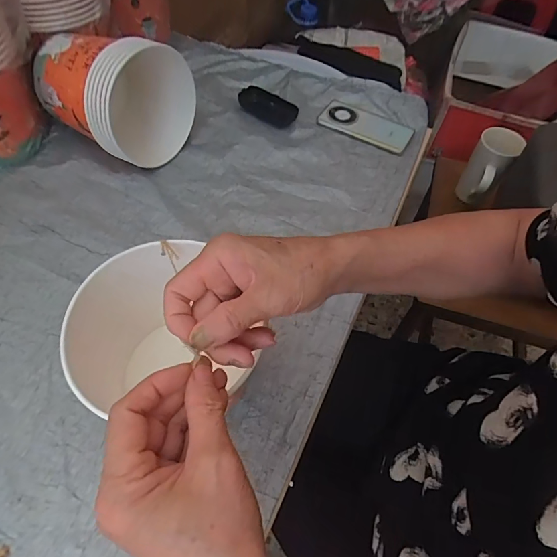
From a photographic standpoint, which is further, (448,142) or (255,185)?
(448,142)

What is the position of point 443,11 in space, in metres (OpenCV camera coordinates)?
(0.510, -0.827, 1.193)

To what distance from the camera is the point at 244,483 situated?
0.682 feet

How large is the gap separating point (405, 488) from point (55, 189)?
0.575 m

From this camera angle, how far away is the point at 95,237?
0.512 m

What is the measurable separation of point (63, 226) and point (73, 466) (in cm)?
30.5

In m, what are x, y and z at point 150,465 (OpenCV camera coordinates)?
(-0.068, 0.100, 0.207)

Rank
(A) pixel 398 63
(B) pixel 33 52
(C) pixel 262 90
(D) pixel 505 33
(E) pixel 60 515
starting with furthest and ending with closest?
(D) pixel 505 33 > (A) pixel 398 63 > (C) pixel 262 90 > (B) pixel 33 52 > (E) pixel 60 515

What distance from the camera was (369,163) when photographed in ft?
2.084

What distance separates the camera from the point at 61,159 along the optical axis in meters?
0.586

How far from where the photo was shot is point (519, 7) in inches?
75.06

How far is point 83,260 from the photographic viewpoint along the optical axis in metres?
0.493

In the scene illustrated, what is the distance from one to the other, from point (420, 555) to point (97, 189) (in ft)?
1.894

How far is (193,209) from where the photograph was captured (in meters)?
0.555

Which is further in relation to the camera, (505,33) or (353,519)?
(505,33)

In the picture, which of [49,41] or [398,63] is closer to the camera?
[49,41]

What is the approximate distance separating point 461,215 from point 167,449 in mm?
317

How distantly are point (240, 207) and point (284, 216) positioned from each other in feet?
0.211

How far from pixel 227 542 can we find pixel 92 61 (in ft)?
1.778

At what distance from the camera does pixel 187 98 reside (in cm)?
59.0

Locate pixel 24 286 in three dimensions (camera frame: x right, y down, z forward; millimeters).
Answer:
(-306, 10, 465)

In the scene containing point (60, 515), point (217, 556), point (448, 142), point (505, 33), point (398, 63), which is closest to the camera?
point (217, 556)

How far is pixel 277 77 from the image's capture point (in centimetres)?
73.2
